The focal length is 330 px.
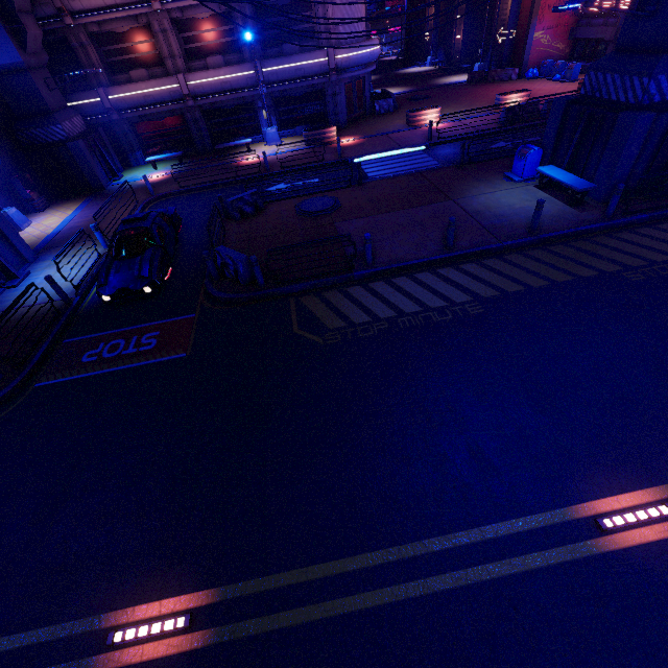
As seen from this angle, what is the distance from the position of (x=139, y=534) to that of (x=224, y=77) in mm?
25900

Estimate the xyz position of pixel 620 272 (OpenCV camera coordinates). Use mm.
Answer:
(8082, -1722, 9422)

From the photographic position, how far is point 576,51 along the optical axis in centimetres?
2945

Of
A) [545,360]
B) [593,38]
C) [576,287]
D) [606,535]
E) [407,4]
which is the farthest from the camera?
[407,4]

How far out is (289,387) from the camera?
7918mm

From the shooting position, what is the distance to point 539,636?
14.3 ft

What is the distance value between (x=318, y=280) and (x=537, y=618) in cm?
895

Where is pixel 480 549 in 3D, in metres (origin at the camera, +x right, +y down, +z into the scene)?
(2.25, 3.31, 5.13)

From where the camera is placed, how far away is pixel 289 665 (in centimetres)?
446

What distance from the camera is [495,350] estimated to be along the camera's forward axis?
313 inches

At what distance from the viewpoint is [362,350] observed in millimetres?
8508

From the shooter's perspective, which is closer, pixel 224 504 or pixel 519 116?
pixel 224 504

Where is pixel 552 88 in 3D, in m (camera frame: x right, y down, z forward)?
(17.11, -19.24, 26.14)

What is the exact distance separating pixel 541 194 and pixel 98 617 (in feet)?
56.7

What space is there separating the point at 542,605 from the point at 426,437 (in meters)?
2.81

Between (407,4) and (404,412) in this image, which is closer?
(404,412)

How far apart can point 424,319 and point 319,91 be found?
2301 cm

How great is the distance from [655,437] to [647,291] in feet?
15.4

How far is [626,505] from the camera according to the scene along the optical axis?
5.31 meters

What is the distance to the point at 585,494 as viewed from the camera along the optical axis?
550cm

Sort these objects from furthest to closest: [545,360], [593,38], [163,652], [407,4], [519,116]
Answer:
[407,4] > [593,38] > [519,116] > [545,360] > [163,652]

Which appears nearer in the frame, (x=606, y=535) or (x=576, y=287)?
(x=606, y=535)

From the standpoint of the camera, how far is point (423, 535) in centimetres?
536
